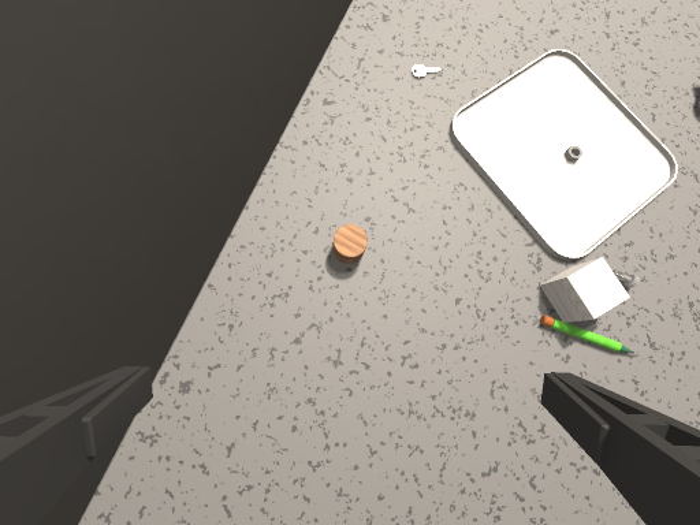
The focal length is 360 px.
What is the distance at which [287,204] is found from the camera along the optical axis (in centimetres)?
39.6

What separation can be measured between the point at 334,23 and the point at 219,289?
3.284 feet

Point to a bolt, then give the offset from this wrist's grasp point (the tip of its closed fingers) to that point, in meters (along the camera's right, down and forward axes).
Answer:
[628, 279], offset (0.309, -0.013, 0.304)

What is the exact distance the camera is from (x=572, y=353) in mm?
381

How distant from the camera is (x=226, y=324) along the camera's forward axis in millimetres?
361

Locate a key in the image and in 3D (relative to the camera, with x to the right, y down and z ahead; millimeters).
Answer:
(423, 71), at (92, -239, 446)

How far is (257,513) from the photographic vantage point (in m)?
0.325

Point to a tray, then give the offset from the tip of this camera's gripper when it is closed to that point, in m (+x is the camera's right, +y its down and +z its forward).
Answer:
(535, 145), offset (0.226, -0.174, 0.342)

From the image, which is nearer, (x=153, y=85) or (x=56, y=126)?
(x=56, y=126)

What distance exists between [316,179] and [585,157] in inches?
12.96

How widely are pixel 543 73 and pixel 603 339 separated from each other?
337mm

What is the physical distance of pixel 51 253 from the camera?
0.414m

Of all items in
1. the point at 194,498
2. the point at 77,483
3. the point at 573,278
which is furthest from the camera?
the point at 77,483

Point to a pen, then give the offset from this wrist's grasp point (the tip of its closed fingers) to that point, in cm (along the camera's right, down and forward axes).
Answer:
(584, 334), offset (24.8, 4.4, 28.4)

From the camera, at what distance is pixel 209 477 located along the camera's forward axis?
32.8 cm

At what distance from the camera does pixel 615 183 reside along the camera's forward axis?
16.94 inches

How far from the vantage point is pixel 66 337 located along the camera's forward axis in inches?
19.40

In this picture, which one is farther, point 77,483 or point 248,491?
point 77,483

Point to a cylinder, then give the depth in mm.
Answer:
(349,244), 358 mm

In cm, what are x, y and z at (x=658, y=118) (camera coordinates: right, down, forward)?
(39.9, -18.7, 46.1)

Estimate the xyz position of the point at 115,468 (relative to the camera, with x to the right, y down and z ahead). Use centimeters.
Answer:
(-21.3, 18.7, 32.4)

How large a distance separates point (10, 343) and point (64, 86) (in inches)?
11.56

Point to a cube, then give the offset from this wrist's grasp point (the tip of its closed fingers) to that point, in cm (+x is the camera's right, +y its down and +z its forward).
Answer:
(584,291), offset (23.0, -0.3, 25.7)
